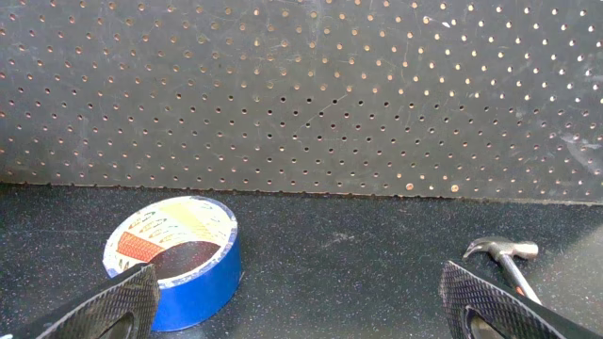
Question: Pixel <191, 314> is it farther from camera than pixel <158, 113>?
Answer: no

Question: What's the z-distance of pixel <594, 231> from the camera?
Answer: roughly 31.6 cm

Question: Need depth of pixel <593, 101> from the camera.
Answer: roughly 30.6 cm

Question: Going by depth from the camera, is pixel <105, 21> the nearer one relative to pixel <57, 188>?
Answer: yes

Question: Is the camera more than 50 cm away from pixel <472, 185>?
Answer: no

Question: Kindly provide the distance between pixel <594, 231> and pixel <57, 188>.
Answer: roughly 57.3 cm

